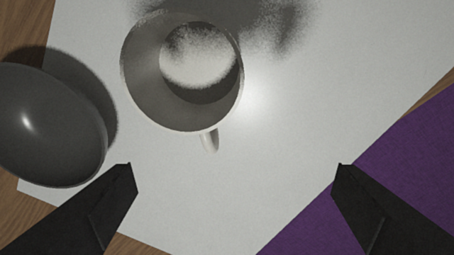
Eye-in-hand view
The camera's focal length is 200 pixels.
Does the bowl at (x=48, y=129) lie left or right of the jaws? Tell me briefly.
left
What advance is still needed to bring the fingertips level with the bowl (m)? Tell me briefly.
0.151m ahead.
alignment move for the mug (m)? Tell me briefly.
Translate 0.055m to the left and 0.018m up.
Estimate the left/right move needed to align the gripper with the surface at (x=425, y=83). Report lengths in m. Tell me briefly.
0.207m to the right, more or less.
Measure the sideways offset of the surface at (x=103, y=96) from the jaws. Report lengths in m. Tell me briefly.
About 0.153m to the left, I think.
How far ahead of your fingertips is the mug, counting only the way the gripper faces (m)? Tell me briefly.
Approximately 0.151m.
